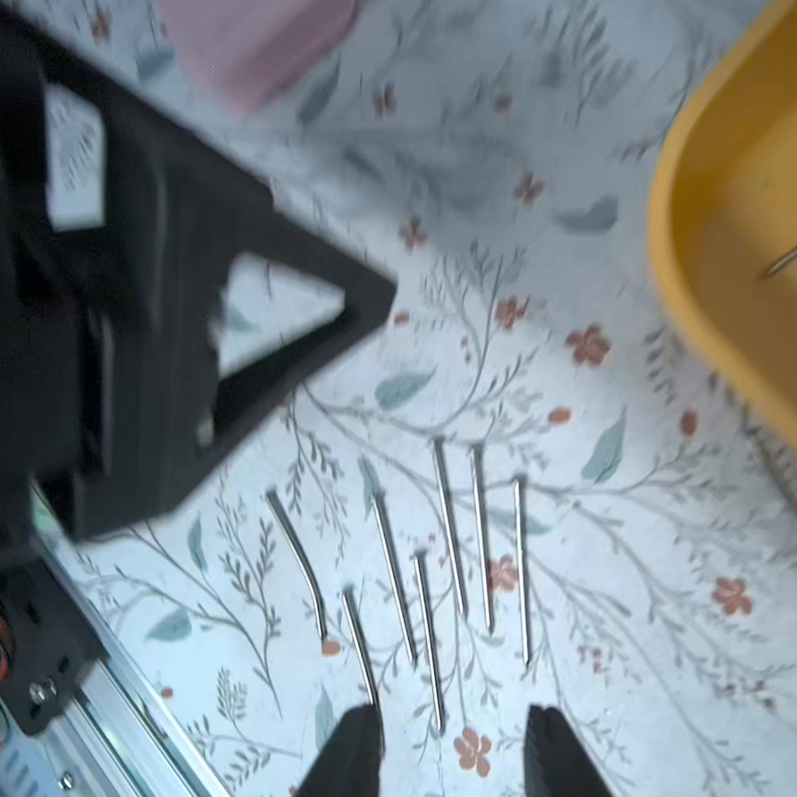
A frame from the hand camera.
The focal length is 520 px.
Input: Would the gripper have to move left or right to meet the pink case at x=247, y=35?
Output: Left.
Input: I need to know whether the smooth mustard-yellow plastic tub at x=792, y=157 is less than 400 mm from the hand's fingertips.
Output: Yep.
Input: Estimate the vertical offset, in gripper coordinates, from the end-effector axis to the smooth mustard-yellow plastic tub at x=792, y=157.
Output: Up by 8.9 cm.
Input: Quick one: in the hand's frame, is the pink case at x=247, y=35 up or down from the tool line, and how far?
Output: Up by 13.6 cm.
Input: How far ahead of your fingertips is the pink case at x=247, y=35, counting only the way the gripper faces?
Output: 22.4 cm.
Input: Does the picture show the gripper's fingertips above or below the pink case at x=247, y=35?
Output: Below.
